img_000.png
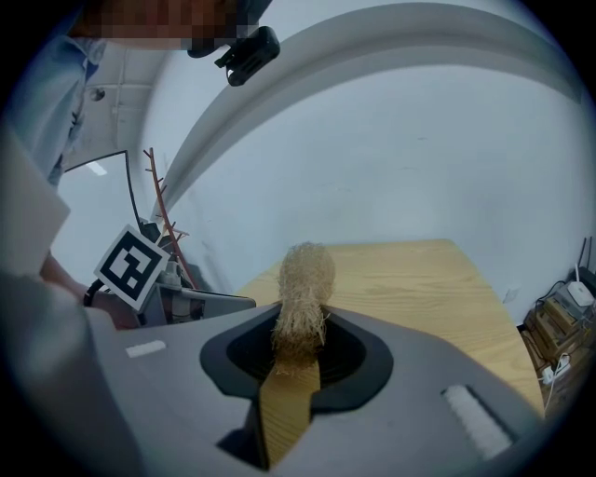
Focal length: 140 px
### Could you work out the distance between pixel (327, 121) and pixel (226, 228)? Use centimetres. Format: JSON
{"value_cm": 82.4}

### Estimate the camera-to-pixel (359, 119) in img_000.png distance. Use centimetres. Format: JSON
{"value_cm": 34.5}

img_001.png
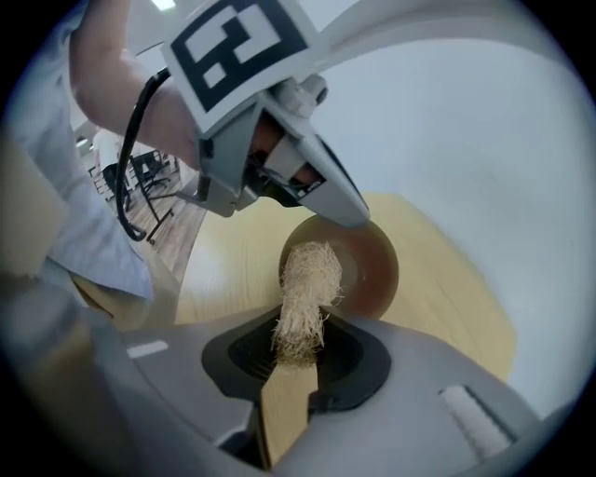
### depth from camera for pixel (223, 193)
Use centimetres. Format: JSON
{"value_cm": 10.2}

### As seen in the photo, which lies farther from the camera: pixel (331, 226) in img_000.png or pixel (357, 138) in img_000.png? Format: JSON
{"value": "pixel (331, 226) in img_000.png"}

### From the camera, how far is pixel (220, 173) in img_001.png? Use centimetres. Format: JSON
{"value_cm": 7.2}

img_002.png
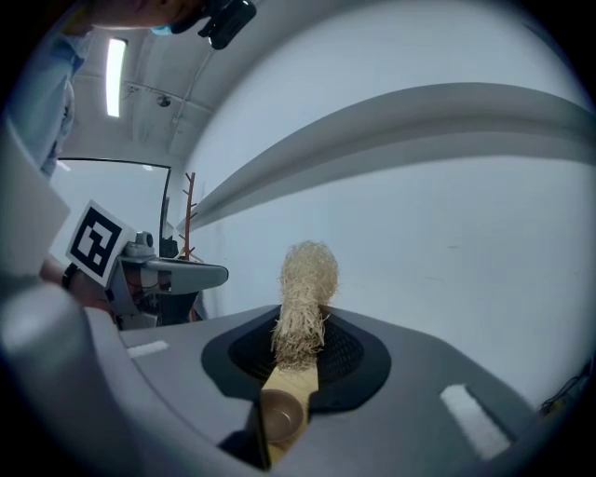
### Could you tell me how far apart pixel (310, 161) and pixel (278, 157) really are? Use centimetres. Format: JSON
{"value_cm": 14.3}

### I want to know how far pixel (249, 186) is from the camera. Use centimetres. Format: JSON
{"value_cm": 86.3}

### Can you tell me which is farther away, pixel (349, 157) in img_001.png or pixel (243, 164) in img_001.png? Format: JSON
{"value": "pixel (349, 157) in img_001.png"}

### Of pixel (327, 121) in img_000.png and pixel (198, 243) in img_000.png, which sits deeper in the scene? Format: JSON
{"value": "pixel (198, 243) in img_000.png"}

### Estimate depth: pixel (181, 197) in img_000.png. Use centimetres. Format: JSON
{"value_cm": 113.9}

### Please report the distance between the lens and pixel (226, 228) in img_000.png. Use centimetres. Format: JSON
{"value_cm": 87.7}

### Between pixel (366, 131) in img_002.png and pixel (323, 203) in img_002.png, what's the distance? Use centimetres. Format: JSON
{"value_cm": 30.7}

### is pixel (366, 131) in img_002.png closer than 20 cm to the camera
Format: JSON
{"value": false}

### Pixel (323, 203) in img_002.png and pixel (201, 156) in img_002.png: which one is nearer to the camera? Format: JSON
{"value": "pixel (323, 203) in img_002.png"}

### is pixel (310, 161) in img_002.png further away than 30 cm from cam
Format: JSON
{"value": true}

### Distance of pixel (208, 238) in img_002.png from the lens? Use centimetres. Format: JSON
{"value_cm": 131.8}

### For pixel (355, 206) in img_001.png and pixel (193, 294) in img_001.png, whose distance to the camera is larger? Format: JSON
{"value": "pixel (193, 294) in img_001.png"}

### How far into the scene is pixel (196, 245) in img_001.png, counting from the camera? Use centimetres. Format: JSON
{"value_cm": 20.1}

